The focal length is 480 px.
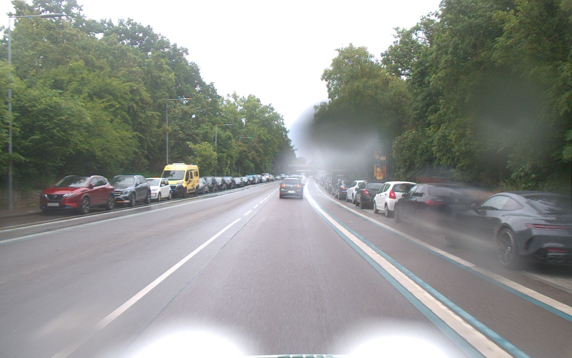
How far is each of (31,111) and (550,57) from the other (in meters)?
23.2

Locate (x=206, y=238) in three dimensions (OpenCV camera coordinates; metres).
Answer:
(-2.12, 1.49, 12.03)

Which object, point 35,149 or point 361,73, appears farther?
point 361,73

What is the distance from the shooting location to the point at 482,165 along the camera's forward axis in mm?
29155

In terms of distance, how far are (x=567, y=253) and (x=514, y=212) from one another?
1243 mm

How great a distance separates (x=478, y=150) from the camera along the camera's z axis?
25.4 metres

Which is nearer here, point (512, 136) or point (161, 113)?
point (512, 136)

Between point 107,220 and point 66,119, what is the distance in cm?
844

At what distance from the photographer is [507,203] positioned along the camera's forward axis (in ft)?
31.3

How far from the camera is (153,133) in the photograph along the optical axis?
128ft

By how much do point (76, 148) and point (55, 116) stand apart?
3.53 m

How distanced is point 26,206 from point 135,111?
1554 centimetres

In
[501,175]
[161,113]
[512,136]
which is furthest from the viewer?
[161,113]

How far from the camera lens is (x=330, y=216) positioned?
19.9 m

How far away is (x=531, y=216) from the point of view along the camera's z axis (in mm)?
8395

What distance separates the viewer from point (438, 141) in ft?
97.7

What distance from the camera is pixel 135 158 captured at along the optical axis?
38160 millimetres

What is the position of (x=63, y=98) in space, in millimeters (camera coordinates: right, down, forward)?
(-13342, -4308, 28234)

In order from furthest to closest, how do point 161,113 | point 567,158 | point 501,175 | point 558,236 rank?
point 161,113 > point 501,175 > point 567,158 > point 558,236

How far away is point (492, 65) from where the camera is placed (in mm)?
25772

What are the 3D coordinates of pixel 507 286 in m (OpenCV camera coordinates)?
(3.22, 1.57, 7.15)

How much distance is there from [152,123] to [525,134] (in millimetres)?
27446

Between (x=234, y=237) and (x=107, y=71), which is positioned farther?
(x=107, y=71)
